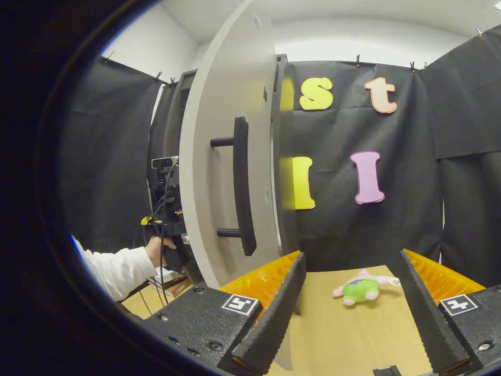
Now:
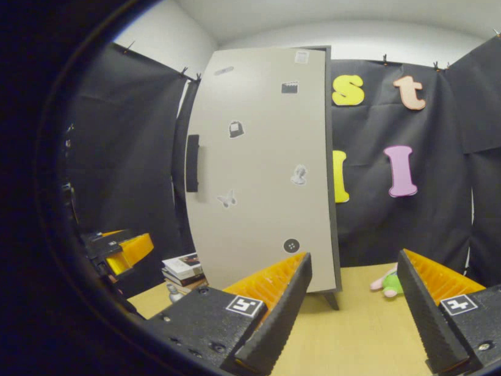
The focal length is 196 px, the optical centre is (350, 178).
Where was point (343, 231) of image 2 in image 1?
[307, 236]
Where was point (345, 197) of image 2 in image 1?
[311, 204]
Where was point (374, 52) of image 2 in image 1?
[348, 52]
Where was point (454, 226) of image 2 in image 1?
[424, 232]
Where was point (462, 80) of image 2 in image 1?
[438, 82]
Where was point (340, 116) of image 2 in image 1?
[307, 121]
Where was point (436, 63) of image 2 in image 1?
[412, 64]
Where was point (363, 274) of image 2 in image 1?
[328, 279]
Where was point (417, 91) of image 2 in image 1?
[389, 93]
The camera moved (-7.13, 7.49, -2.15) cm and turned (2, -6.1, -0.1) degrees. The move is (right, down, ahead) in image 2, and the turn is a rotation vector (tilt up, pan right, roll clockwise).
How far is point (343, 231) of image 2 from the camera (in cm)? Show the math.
Same point in image 1: (307, 236)
Lens distortion: too large to triangulate
Estimated depth ≈ 103.3 cm
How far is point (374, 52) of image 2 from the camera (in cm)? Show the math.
Same point in image 1: (348, 52)
Lens distortion: too large to triangulate
Estimated depth ≈ 112.7 cm
